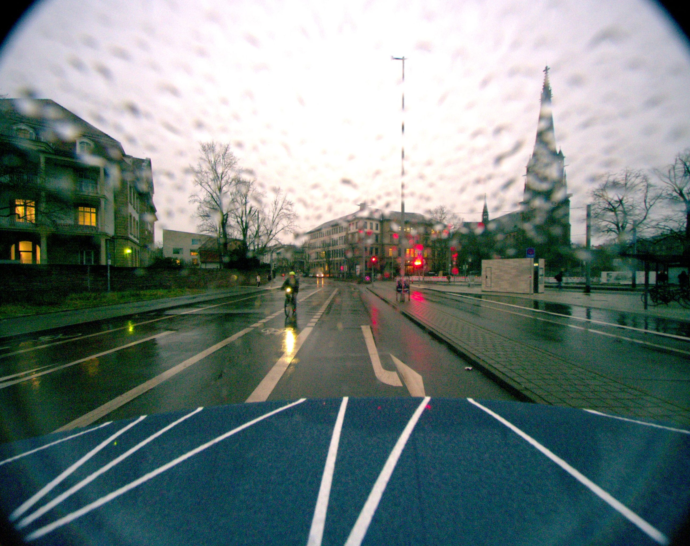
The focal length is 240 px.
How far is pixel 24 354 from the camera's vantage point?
223 inches

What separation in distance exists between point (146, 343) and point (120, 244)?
34729mm

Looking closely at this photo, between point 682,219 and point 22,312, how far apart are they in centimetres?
7823

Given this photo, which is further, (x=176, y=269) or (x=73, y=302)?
(x=176, y=269)

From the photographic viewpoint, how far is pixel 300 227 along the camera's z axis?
120ft

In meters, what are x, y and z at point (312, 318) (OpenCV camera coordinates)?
(-1.32, 1.66, 9.42)

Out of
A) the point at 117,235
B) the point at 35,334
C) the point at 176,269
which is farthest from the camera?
the point at 117,235

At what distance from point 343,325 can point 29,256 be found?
44.4 meters

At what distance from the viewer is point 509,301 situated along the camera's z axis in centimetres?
1954

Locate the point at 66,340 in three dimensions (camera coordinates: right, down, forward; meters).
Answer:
(-8.03, 1.86, 6.94)

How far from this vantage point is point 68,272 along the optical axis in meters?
19.8

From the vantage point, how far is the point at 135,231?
3718 centimetres

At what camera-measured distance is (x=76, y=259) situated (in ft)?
94.8

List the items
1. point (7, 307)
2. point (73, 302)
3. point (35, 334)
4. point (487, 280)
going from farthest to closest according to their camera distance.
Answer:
point (487, 280) > point (73, 302) > point (7, 307) > point (35, 334)

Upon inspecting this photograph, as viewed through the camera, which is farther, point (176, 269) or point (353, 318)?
point (176, 269)

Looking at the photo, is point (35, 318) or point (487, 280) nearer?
point (35, 318)

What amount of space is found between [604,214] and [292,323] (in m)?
58.4

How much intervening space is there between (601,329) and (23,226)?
48.3 meters

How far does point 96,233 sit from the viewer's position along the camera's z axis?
2766 cm

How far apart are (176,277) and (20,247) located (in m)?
18.4

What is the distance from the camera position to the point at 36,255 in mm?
27254

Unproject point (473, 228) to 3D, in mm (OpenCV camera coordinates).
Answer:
(36941, -13703, 70118)

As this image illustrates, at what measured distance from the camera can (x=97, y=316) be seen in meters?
9.96
